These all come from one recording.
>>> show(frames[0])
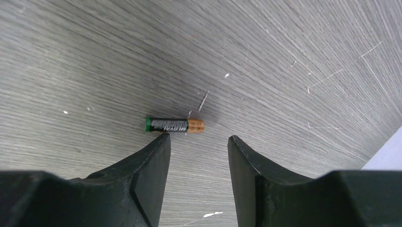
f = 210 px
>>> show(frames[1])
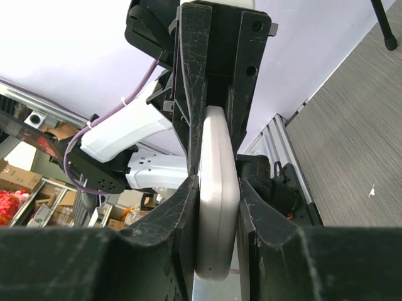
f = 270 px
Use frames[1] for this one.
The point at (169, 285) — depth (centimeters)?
about 7.0 cm
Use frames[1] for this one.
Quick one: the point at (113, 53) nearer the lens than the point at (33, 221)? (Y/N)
Y
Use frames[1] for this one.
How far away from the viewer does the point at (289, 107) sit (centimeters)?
about 75.4 cm
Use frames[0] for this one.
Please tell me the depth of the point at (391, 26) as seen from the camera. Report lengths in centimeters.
about 20.2 cm
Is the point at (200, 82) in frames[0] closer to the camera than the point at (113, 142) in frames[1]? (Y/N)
Y
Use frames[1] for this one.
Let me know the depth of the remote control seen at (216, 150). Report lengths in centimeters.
about 13.8 cm
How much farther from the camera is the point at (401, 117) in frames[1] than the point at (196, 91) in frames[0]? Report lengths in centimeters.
24.7 cm
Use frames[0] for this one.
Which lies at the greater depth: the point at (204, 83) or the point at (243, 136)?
the point at (243, 136)
